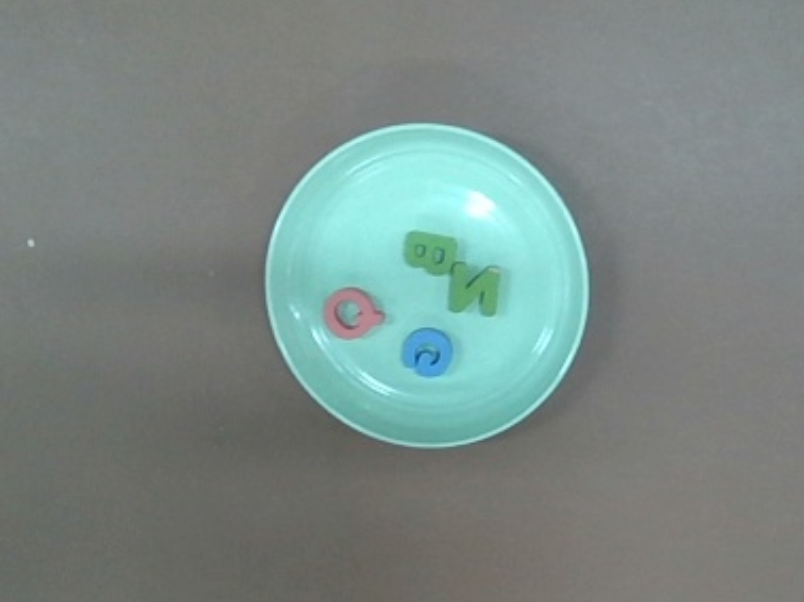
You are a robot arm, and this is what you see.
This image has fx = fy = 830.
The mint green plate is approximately 197 mm in width.
